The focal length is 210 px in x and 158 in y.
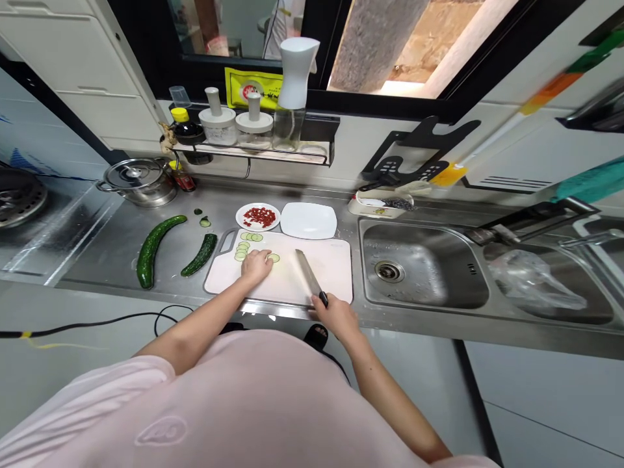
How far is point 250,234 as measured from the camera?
0.618 m

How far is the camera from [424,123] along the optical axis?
479 millimetres

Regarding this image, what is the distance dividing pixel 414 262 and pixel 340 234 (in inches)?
16.74

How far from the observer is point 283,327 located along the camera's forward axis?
128.7 centimetres

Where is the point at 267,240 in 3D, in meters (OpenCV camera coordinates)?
(-0.140, 0.027, 0.618)

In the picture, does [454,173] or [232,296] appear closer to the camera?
[232,296]

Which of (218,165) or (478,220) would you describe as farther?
(478,220)

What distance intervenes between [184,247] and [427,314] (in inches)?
26.97

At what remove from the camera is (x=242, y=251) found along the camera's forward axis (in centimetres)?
57.9

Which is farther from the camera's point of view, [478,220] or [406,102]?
[478,220]

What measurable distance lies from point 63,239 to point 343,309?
32.97 inches

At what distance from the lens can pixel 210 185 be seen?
728 mm

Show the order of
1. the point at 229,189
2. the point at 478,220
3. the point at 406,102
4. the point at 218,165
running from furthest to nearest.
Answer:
the point at 478,220
the point at 229,189
the point at 218,165
the point at 406,102

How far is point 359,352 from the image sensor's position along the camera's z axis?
0.387m

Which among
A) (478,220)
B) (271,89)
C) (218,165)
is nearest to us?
(271,89)

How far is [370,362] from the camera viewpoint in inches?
15.01

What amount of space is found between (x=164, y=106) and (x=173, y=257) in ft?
1.697

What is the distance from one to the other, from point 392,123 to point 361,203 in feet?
0.910

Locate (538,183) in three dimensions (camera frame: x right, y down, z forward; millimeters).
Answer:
(582, -181, 688)

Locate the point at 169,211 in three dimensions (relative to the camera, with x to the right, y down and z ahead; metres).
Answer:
(-0.549, -0.114, 0.700)

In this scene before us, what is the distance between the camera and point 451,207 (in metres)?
0.844

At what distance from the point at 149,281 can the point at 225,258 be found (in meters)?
0.208

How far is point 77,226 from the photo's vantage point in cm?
52.1
